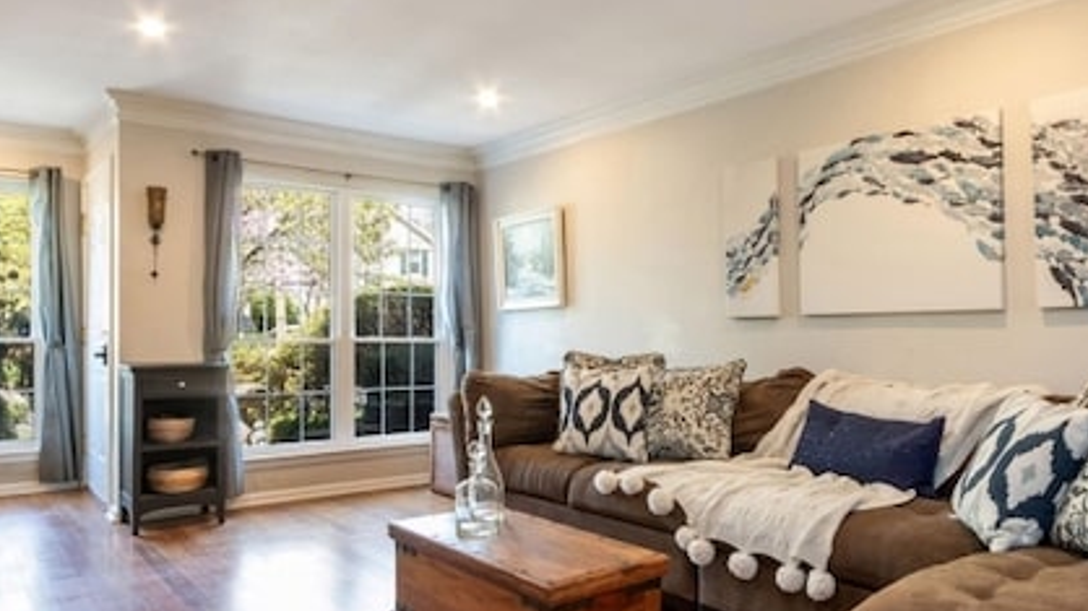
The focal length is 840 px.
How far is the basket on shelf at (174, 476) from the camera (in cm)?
471.9
